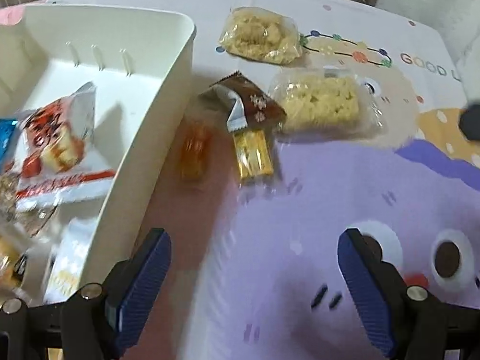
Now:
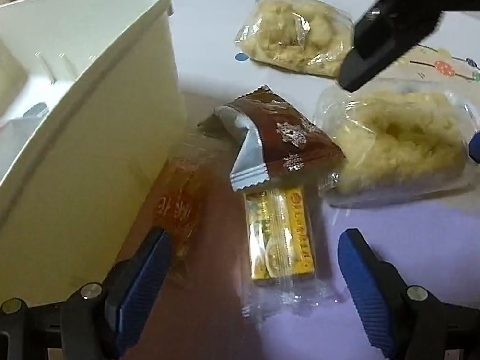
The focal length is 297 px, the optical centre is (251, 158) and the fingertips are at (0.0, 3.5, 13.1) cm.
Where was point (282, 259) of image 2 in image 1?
[256, 165]
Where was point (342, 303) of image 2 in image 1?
[289, 194]
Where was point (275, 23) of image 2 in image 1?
[244, 29]
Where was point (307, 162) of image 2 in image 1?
[267, 117]
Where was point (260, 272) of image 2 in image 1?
[245, 173]
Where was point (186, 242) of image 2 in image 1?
[200, 166]
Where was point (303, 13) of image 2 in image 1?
[263, 22]
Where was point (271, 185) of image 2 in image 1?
[248, 128]
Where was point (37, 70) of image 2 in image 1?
[60, 55]
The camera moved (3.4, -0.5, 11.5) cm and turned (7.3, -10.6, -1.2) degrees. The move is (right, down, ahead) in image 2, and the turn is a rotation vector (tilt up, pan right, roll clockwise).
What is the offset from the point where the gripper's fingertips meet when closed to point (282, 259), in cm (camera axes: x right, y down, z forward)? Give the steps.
In image 1: (256, 165)
Lens distortion: too large to triangulate
Depth ~ 11.6 cm
Right of the camera ~ 1.3 cm
Down from the camera ~ 4.1 cm
Offset = (right, down, depth) - fingertips = (1.3, 4.1, 11.6) - (0.0, 3.5, 13.1) = (1.3, 0.6, -1.5) cm
Would closing now pinch that exact spot? yes
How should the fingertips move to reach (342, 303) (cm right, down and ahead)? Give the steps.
In image 1: (289, 194)
Lens distortion: too large to triangulate
Depth ~ 11.9 cm
Right of the camera ~ 4.1 cm
Down from the camera ~ 6.6 cm
Offset = (right, down, depth) - fingertips = (4.1, 6.6, 11.9) - (0.0, 3.5, 13.1) = (4.1, 3.1, -1.2) cm
Would closing now pinch that exact spot? no
